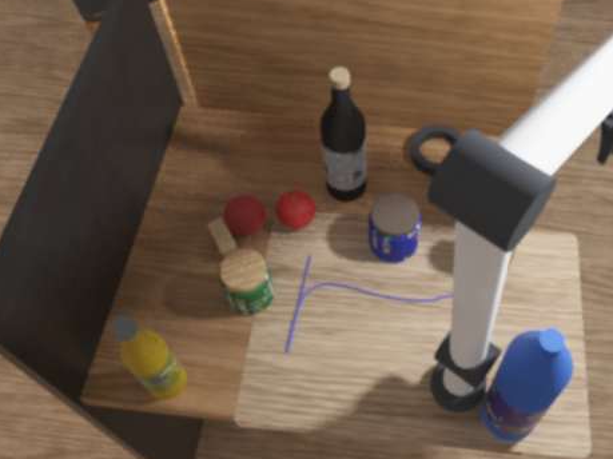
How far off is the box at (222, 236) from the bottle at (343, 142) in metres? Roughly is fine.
0.28 m.

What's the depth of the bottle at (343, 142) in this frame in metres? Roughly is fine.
1.13 m.

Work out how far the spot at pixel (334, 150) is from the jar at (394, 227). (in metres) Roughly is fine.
0.16 m.

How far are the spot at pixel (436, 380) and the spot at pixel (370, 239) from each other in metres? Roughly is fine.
0.27 m.

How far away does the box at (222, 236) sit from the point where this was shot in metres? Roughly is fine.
1.23 m.

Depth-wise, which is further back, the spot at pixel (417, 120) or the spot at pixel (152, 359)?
The spot at pixel (417, 120).

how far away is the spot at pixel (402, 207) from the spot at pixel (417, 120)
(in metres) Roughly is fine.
0.39 m.

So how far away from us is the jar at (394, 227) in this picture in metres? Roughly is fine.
1.14 m.

